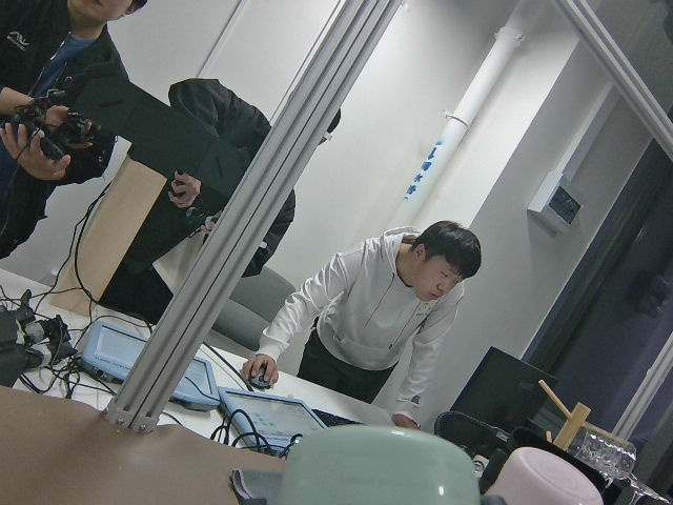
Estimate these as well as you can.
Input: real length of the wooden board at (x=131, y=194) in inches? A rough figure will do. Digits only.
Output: 15
